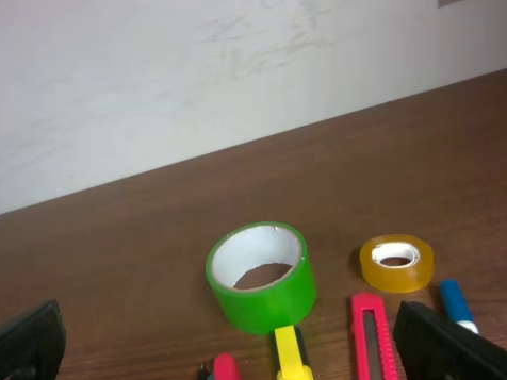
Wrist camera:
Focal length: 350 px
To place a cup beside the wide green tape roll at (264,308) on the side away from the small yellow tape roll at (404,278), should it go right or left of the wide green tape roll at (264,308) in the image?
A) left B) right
A)
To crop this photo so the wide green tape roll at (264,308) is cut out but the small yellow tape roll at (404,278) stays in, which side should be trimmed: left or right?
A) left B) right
A)
